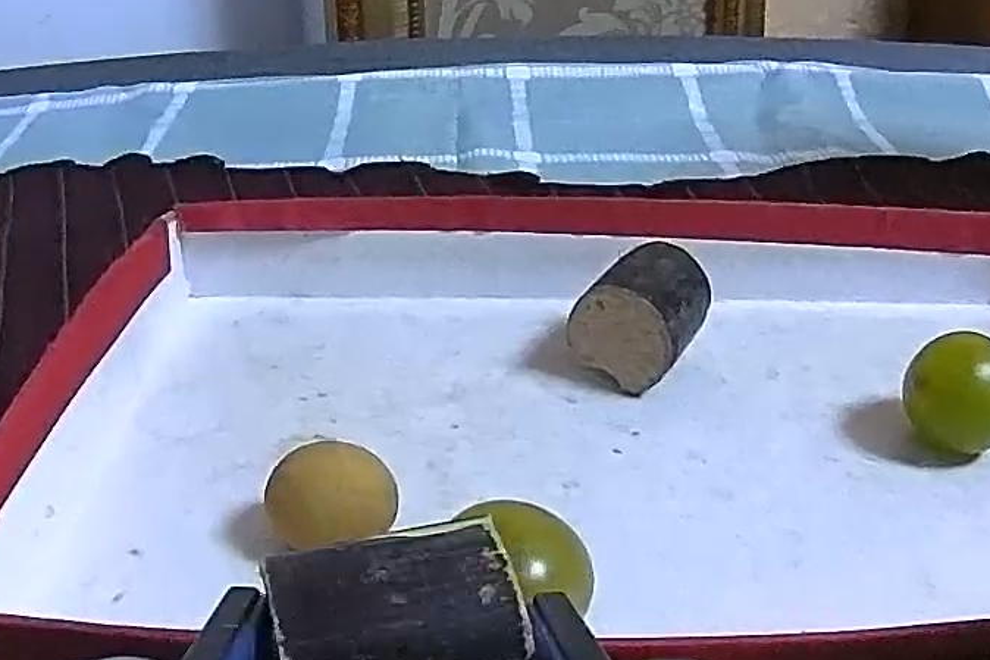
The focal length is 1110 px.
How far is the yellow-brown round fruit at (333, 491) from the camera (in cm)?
25.6
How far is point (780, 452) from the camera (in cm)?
28.6
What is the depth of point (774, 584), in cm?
24.3
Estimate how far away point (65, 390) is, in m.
0.28
